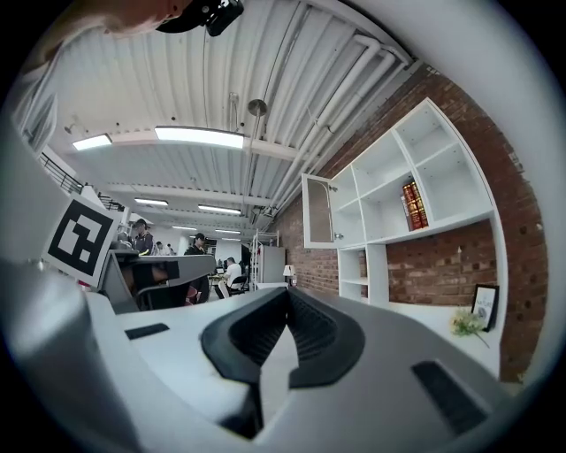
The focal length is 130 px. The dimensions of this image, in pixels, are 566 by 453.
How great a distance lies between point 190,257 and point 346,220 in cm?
118.5

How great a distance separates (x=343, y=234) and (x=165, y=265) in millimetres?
1146

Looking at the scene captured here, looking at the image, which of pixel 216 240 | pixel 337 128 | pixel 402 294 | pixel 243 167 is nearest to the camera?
pixel 402 294

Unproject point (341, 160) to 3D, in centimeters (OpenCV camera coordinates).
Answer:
(70.0, -78.1, 151.4)

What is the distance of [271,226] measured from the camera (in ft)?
15.796

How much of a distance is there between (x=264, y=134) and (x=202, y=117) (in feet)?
3.089

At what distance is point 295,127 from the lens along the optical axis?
1.653 m

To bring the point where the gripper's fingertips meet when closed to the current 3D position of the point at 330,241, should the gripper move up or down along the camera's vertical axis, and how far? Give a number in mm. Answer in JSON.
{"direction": "down", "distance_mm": 89}

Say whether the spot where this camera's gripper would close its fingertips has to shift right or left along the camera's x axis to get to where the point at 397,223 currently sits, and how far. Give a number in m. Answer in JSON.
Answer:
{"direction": "right", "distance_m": 0.790}

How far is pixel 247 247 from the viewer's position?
464.0 centimetres

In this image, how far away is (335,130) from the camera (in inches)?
48.92

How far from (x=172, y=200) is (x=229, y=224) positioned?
2.087 metres

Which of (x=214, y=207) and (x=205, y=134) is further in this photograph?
(x=214, y=207)

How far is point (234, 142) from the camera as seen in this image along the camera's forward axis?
4.809 feet

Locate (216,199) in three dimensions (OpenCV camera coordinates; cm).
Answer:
(-191.1, -64.9, 341.0)

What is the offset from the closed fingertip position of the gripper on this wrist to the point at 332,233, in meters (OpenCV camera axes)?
(0.380, 0.028, 0.938)

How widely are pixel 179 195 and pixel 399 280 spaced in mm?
4552

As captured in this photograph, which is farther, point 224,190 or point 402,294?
point 224,190

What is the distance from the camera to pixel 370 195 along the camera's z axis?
811mm

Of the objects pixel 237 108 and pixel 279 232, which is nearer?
pixel 237 108

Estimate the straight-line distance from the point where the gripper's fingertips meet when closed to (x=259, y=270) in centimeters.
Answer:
295.4

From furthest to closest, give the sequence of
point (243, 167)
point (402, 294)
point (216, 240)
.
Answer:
1. point (216, 240)
2. point (243, 167)
3. point (402, 294)

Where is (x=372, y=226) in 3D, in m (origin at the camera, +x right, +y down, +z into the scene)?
(0.603, 0.021, 0.834)

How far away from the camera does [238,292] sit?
116.53 inches

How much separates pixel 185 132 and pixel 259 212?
319.0 cm

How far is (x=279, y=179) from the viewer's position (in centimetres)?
290.6

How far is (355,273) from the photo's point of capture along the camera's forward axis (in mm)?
1006
